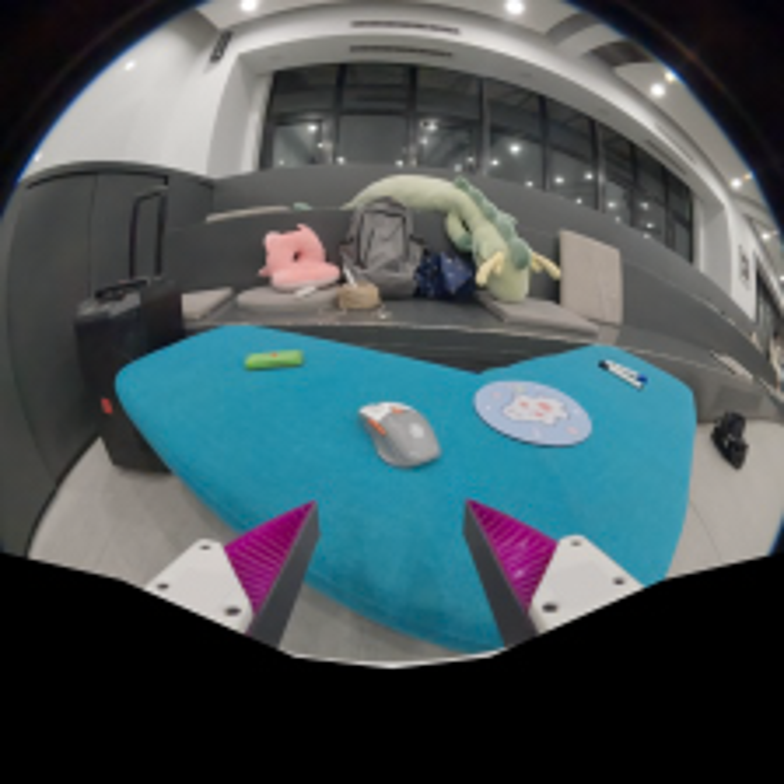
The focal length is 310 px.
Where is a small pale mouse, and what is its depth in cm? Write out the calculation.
Pixel: (400, 435)
Edge pixels: (374, 446), (424, 421)
Apparent size = sqrt((424 - 374)^2 + (446 - 421)^2) = 56 px
Physical size: about 6.5 cm
Distance from the camera = focal length * physical size / apparent size = 310 * 6.5 / 56 = 36.0 cm
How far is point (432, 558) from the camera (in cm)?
22.7
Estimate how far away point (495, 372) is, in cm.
60.6
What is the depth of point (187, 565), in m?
0.07
